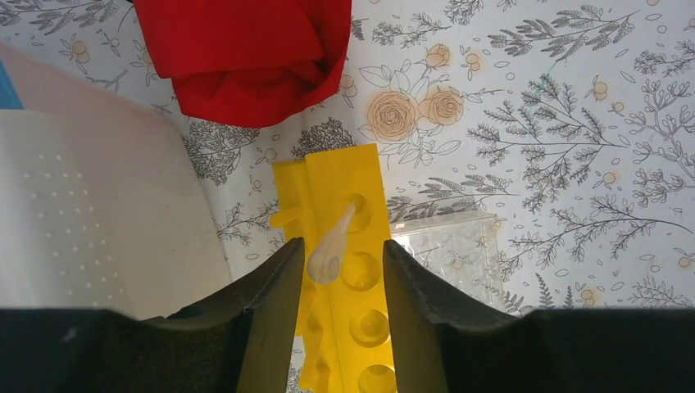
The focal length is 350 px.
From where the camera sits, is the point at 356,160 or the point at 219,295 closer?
the point at 219,295

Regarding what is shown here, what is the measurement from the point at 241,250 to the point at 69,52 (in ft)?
0.684

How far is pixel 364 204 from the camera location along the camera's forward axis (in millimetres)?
188

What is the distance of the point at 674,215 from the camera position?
0.894 feet

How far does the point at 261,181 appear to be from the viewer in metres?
0.279

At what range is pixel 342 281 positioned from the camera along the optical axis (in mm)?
191

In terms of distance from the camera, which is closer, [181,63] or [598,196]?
[181,63]

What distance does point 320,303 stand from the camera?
0.889ft

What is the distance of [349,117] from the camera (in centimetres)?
27.4

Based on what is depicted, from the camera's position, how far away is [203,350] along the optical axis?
0.048 m

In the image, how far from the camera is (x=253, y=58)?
0.755 feet

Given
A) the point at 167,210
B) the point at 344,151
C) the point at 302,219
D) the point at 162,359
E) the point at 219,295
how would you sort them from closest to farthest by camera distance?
1. the point at 162,359
2. the point at 219,295
3. the point at 344,151
4. the point at 167,210
5. the point at 302,219

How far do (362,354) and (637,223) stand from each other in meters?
0.243

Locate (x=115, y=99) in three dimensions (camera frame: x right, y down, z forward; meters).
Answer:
(-0.137, -0.060, 0.205)

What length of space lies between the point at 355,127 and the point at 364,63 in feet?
0.162

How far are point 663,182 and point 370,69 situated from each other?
24.5 cm

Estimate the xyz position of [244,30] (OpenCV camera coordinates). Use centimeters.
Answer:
(-6.6, -10.8, 22.2)

